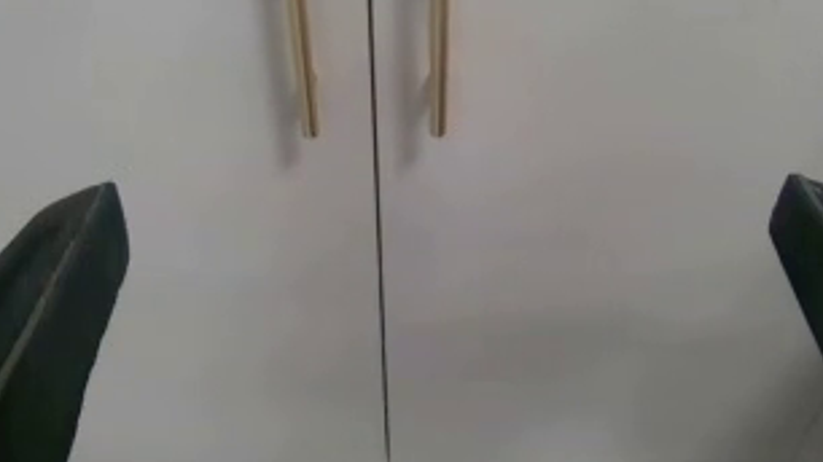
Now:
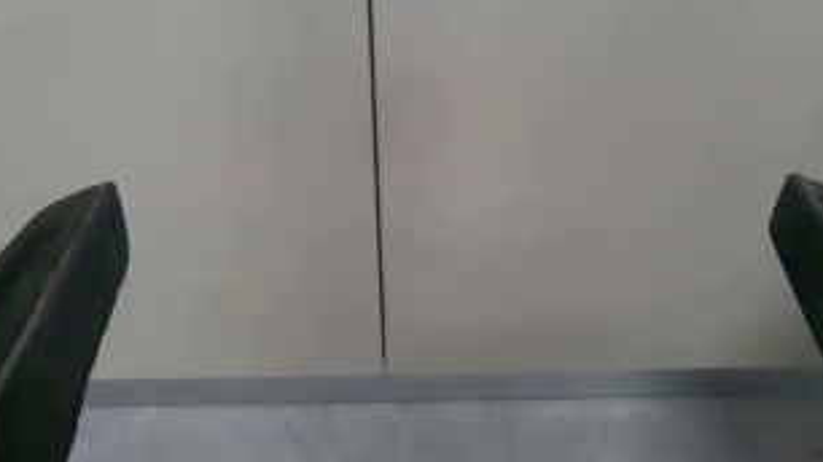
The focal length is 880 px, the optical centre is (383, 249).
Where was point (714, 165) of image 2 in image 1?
[672, 322]
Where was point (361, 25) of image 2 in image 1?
[370, 224]
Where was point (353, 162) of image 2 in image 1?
[362, 321]
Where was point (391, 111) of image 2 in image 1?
[395, 284]
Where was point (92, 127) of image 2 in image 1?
[140, 295]
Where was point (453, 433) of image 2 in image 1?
out of view
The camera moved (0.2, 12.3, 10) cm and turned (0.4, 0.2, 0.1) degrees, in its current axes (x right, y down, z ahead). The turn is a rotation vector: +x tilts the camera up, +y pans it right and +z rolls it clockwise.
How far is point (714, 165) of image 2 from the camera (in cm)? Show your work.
Same point in image 1: (672, 322)
Lens distortion: small
Without the rotation = (672, 322) rotated by (-0.4, -0.2, -0.1) degrees = (669, 328)
Disparity in y = 328 − 165 = 163 px
Pixels from centre = 328 − 249 = 79 px
Depth = (focal length × move down − pixels from centre × move ahead) ÷ disparity = (880 × 12.3 − 79 × 10) ÷ 163 = (10824 − 790) ÷ 163 = 10034 ÷ 163 = 61.6 cm
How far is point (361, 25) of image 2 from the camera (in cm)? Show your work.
Same point in image 1: (370, 224)
Lens distortion: small
Without the rotation = (370, 224) rotated by (-0.4, -0.2, -0.1) degrees = (367, 230)
Disparity in y = 230 − 25 = 205 px
Pixels from centre = 230 − 249 = -19 px
Depth = (focal length × move down − pixels from centre × move ahead) ÷ disparity = (880 × 12.3 − (-19) × 10) ÷ 205 = (10824 − (-190)) ÷ 205 = 11014 ÷ 205 = 53.7 cm
